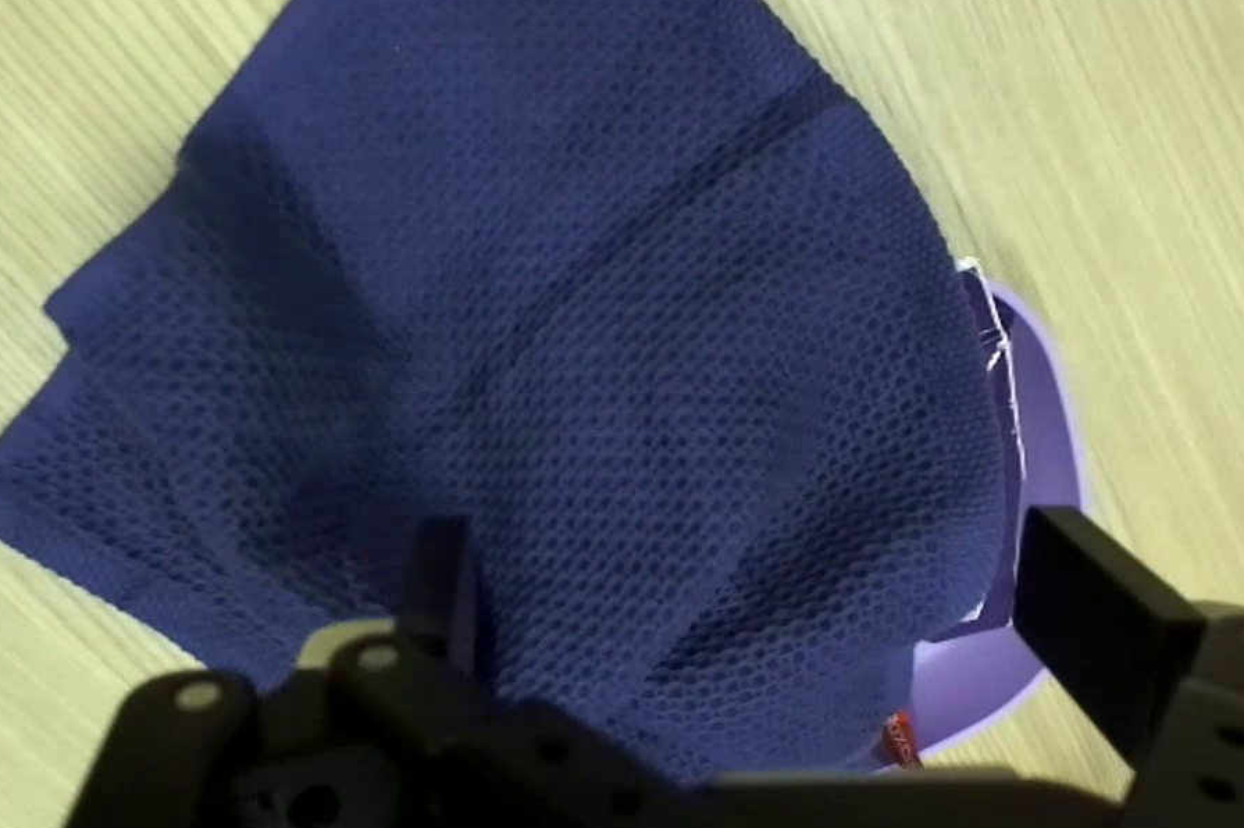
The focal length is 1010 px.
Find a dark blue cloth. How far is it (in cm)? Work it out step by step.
Position in the image: (524, 286)
Edge pixels: (187, 140), (966, 611)
Size in pixels = √((966 - 187)² + (611 - 140)²) = 910 px
Physical size ≈ 26.1 cm
Depth = focal length × physical size / size in pixels = 1010 × 26.1 / 910 = 29.0 cm
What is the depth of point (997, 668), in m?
0.37
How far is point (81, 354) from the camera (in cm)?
24.3
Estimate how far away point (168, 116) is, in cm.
27.6
